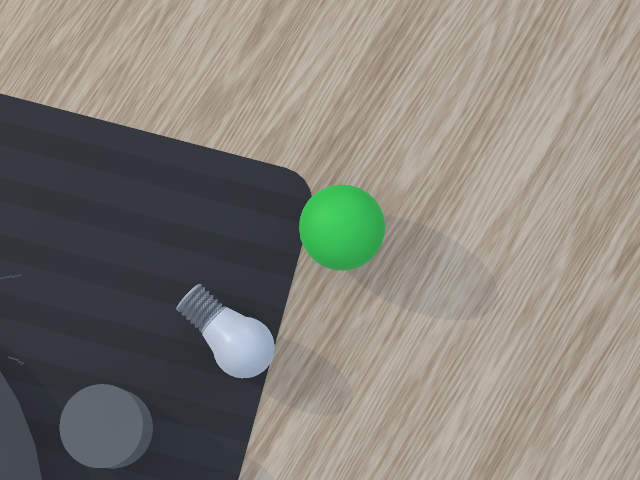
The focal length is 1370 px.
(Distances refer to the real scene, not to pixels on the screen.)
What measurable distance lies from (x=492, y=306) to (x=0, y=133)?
0.250 m

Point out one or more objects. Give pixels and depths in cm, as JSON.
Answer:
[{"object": "ball", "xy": [342, 227], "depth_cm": 61.2}]

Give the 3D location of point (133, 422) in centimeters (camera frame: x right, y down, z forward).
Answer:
(-8.2, 8.0, 60.0)

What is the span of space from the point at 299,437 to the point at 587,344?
0.466 ft

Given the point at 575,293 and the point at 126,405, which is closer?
the point at 126,405

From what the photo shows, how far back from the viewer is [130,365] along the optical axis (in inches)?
25.25

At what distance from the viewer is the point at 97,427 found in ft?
1.968

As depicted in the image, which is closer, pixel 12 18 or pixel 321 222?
pixel 321 222

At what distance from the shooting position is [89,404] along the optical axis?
602 mm

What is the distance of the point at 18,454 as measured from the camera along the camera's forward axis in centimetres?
62.0

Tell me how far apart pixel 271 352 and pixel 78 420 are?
91 mm

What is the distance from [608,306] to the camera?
25.46 inches

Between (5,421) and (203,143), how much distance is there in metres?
0.160

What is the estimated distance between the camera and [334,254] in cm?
61.7

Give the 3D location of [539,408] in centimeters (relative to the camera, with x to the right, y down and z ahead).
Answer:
(10.2, 7.9, 63.9)

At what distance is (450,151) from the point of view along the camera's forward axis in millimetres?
659

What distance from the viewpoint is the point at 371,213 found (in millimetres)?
618
